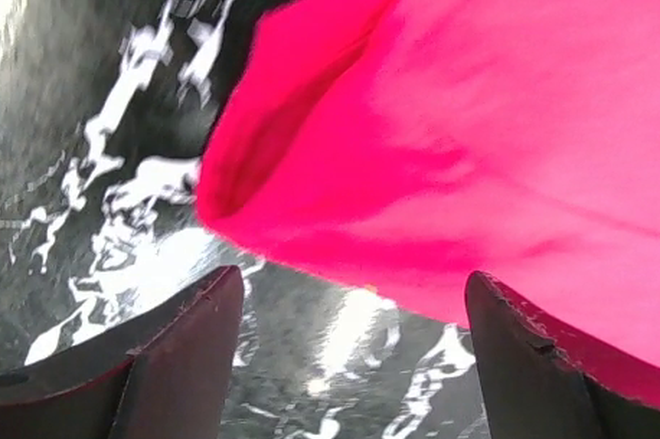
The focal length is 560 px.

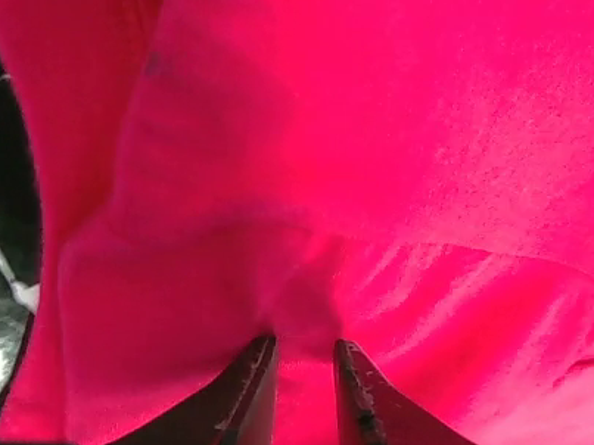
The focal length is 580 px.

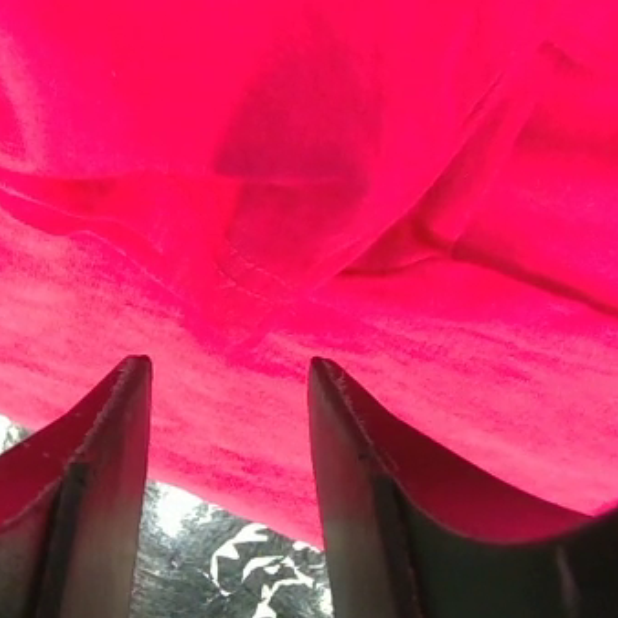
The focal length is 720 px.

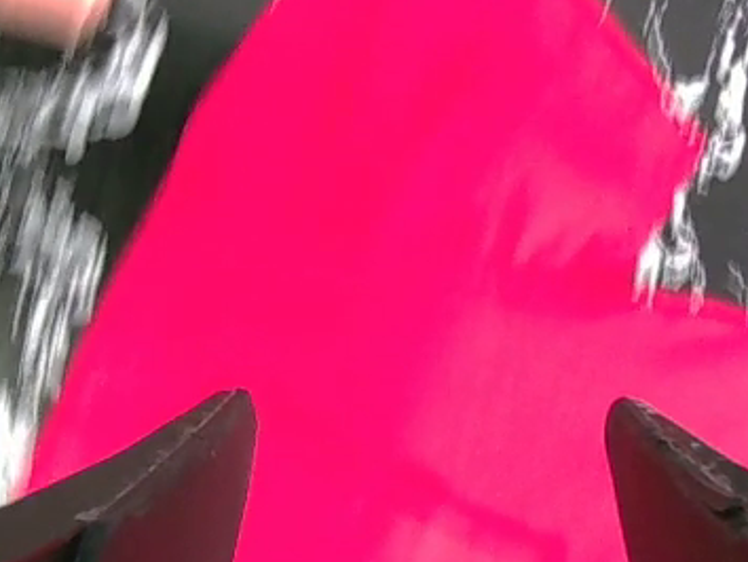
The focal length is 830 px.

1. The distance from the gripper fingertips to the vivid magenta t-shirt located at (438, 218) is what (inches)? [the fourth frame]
8.1
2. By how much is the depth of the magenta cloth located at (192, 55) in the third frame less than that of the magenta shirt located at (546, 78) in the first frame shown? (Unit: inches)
3.5
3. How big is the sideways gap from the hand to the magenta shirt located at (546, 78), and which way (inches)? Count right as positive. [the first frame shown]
2.7
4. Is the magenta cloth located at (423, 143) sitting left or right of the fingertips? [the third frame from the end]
right
